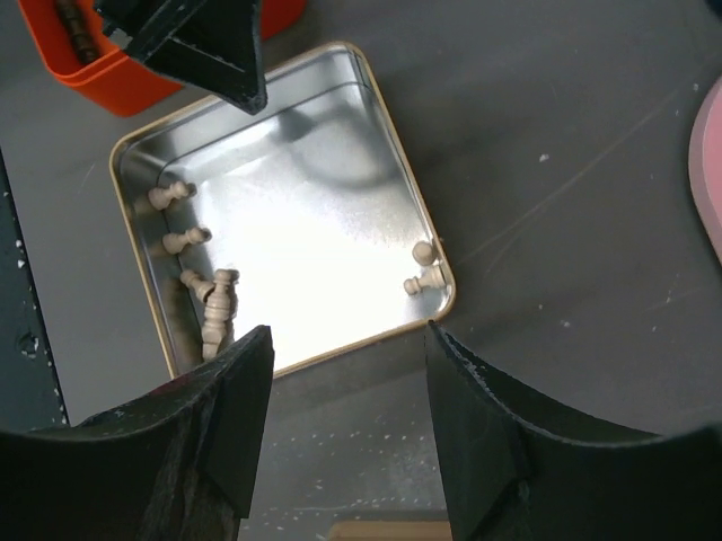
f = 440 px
Prompt: I need the actual distance from pixel <438, 415> to pixel <563, 214>, not the on-screen one.
Response: Approximately 0.219 metres.

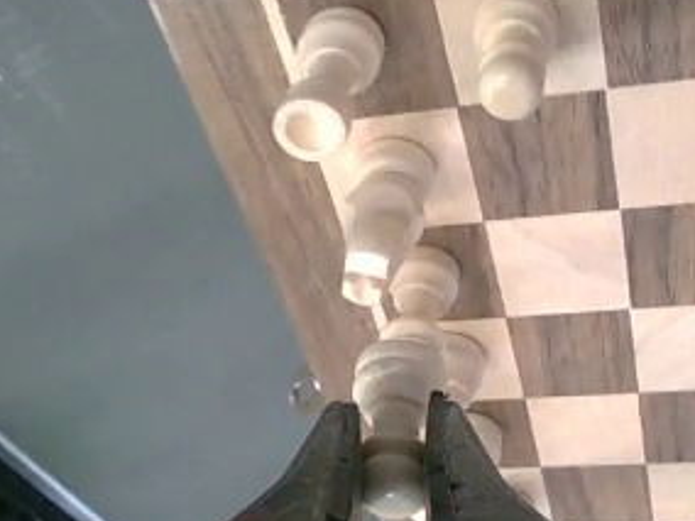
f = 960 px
Prompt: I need the actual distance from pixel <116, 485> to pixel <385, 487>, not the on-screen one.
Response: Approximately 0.249 metres.

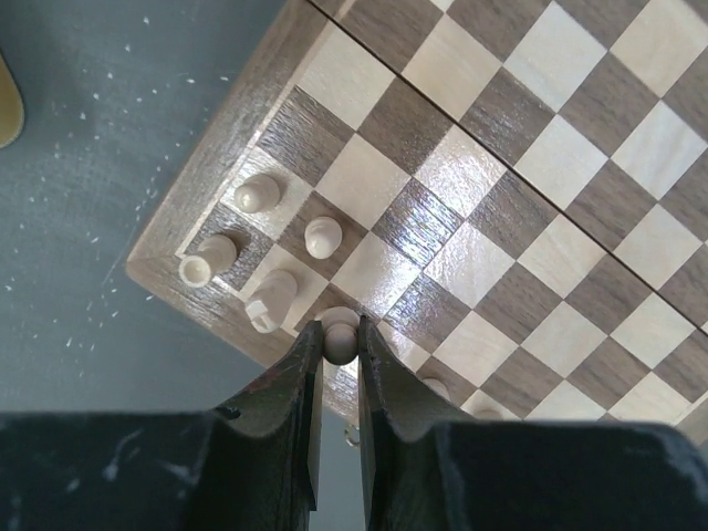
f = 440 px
Prompt: I need the actual distance from pixel <669, 270> to pixel <303, 89>, not the on-screen one.
Response: Approximately 0.183 metres.

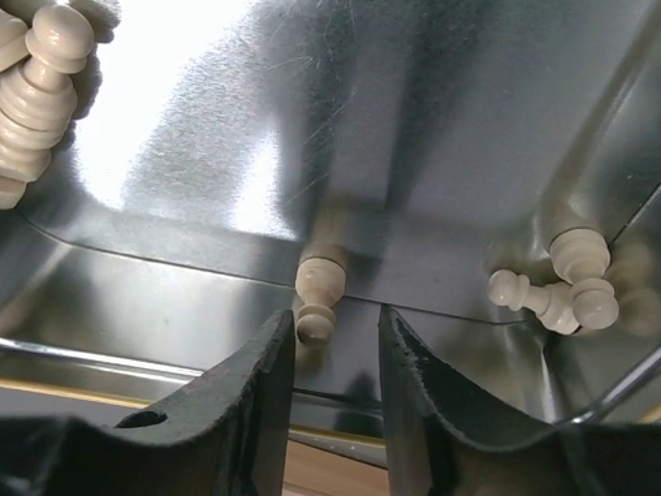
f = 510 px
Prompt: I need the actual distance from pixel <552, 172> to pixel <4, 124>, not the on-screen one.
Response: Approximately 0.136 metres.

